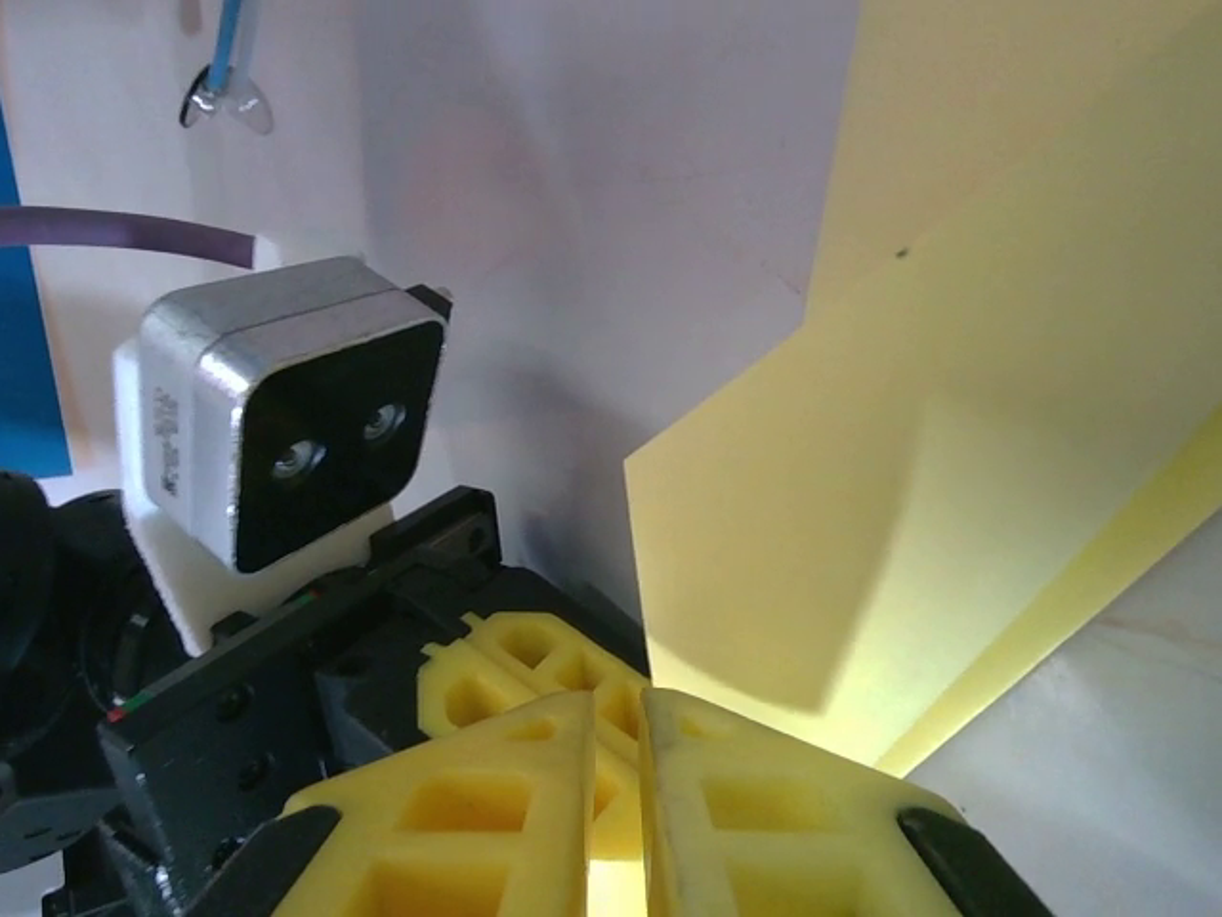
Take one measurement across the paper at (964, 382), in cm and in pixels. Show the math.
Real size: about 4.4 cm
Opposite edges: (879, 272), (1089, 544)
Apparent size = sqrt((1089 - 879)^2 + (544 - 272)^2) = 344 px
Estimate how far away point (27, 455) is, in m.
0.560
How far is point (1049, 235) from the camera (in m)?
0.086
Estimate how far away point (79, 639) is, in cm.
17.9
